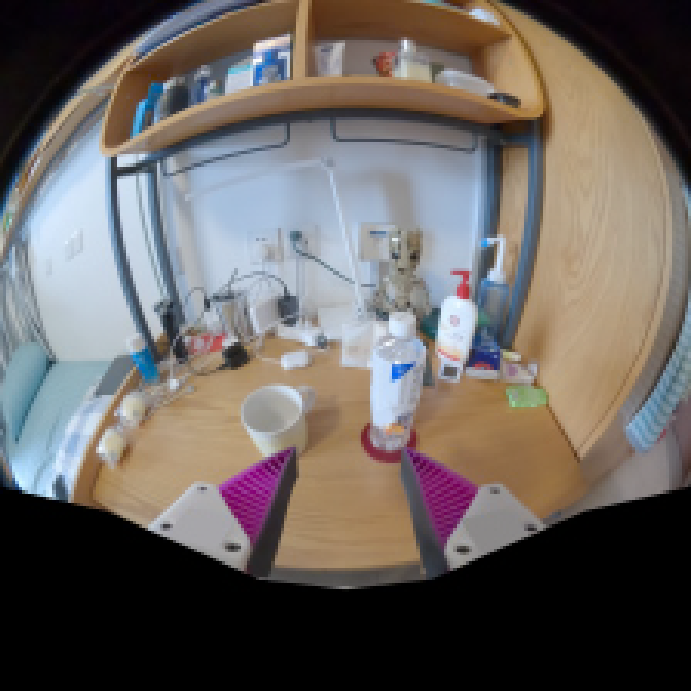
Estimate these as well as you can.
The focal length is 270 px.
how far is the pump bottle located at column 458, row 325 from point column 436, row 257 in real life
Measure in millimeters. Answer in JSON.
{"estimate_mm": 255}
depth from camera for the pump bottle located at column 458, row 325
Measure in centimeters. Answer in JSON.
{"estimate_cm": 47.0}
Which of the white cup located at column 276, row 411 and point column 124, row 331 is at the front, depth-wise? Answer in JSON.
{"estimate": "white cup located at column 276, row 411"}
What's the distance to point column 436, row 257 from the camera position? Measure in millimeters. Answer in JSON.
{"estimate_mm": 642}
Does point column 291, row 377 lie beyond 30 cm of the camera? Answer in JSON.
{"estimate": true}
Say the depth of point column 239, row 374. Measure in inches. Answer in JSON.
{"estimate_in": 20.6}
